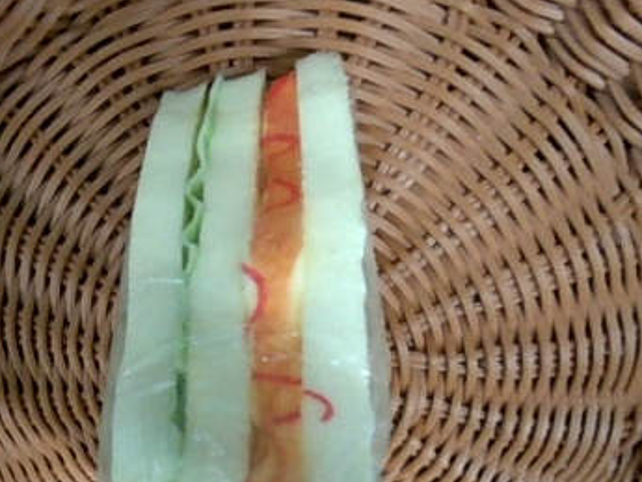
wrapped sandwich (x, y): column 246, row 419
